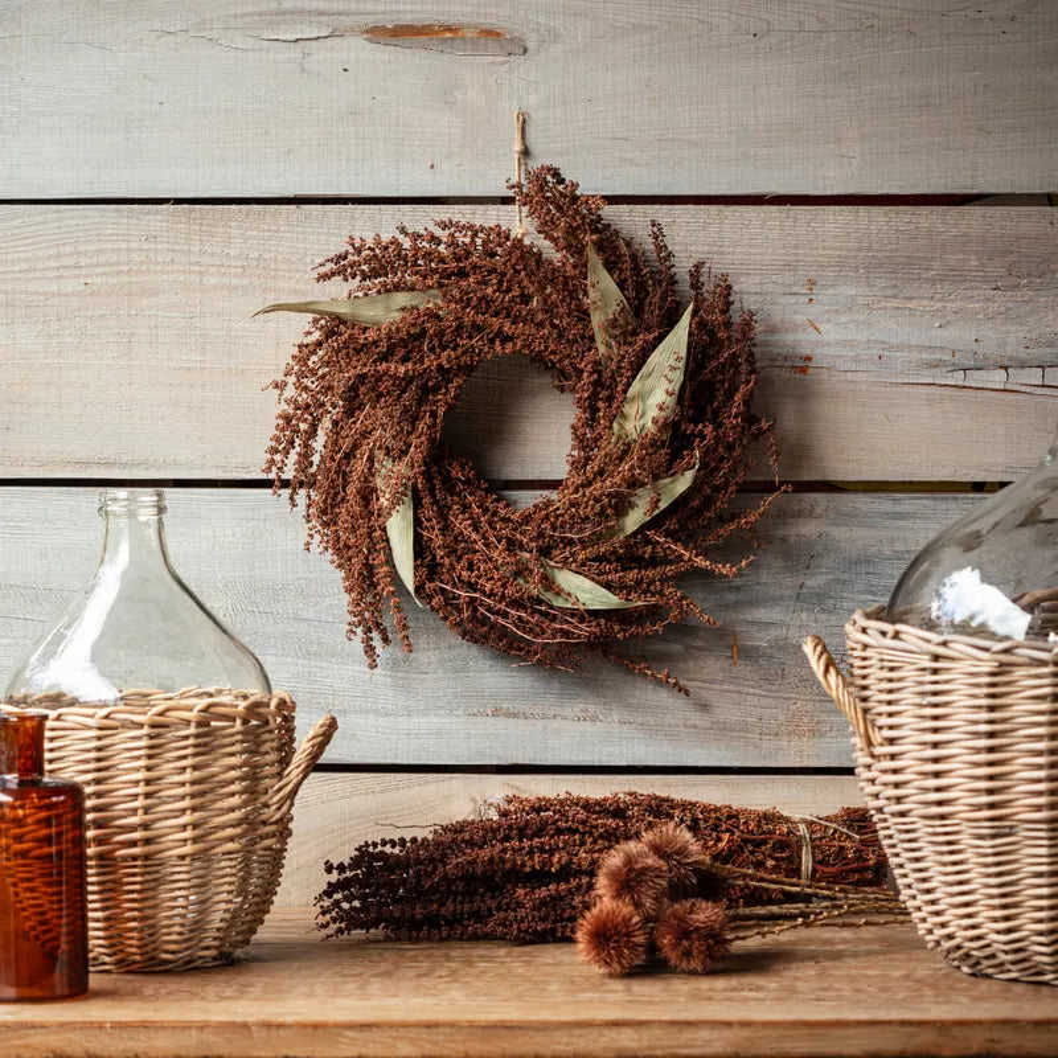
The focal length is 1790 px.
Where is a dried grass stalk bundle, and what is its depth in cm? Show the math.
Position in the image: (566, 857)
Edge pixels: (320, 893), (876, 837)
Apparent size = sqrt((876 - 320)**2 + (893 - 837)**2) = 559 px
Real size ~ 38.3 cm
Depth = focal length * real size / apparent size = 1790 * 38.3 / 559 = 122.6 cm
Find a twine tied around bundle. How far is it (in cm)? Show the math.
Position in the image: (808, 841)
Edge pixels: (802, 882), (821, 819)
Apparent size = sqrt((821 - 802)**2 + (882 - 819)**2) = 66 px
Real size ~ 4.7 cm
Depth = focal length * real size / apparent size = 1790 * 4.7 / 66 = 127.5 cm
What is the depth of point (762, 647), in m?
1.374
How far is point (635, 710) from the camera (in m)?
1.371
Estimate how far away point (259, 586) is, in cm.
138.7
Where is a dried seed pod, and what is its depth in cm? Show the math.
Position in the image: (611, 936)
Edge pixels: (599, 901), (624, 974)
Apparent size = sqrt((624 - 599)**2 + (974 - 901)**2) = 77 px
Real size ~ 4.8 cm
Depth = focal length * real size / apparent size = 1790 * 4.8 / 77 = 111.6 cm
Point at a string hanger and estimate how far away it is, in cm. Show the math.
Position in the image: (519, 172)
Edge pixels: (519, 110), (520, 238)
Apparent size = sqrt((520 - 519)**2 + (238 - 110)**2) = 128 px
Real size ~ 9.9 cm
Depth = focal length * real size / apparent size = 1790 * 9.9 / 128 = 138.4 cm
